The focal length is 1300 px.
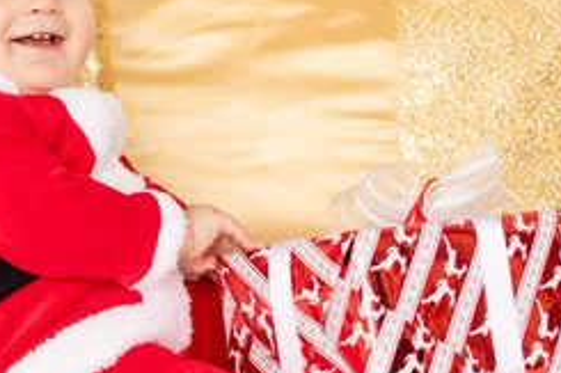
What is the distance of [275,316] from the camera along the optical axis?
0.96 m

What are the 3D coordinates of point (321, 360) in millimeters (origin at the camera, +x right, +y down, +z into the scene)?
(29, 124, 950)

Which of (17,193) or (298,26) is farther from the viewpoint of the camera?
(298,26)

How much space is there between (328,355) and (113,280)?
17cm

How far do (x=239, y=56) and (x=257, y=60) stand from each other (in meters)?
0.02

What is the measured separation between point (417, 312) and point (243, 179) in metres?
0.24

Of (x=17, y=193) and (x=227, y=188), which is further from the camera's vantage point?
(x=227, y=188)

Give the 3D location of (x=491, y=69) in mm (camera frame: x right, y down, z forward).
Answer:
(186, -104, 1173)

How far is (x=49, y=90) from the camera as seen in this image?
1.04 metres

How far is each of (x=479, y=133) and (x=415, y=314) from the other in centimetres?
27

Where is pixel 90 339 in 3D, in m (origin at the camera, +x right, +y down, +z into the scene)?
(-0.14, 0.11, 0.93)

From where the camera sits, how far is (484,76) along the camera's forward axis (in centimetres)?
117

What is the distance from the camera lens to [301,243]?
96 centimetres

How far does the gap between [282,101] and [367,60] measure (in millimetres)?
86

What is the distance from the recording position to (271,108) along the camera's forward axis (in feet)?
3.76

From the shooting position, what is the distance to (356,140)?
3.77 feet

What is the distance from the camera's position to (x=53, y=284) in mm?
945

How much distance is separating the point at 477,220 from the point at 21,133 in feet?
1.12

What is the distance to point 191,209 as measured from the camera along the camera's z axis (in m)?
1.06

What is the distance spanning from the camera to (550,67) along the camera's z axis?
1189 millimetres

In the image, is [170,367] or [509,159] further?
[509,159]
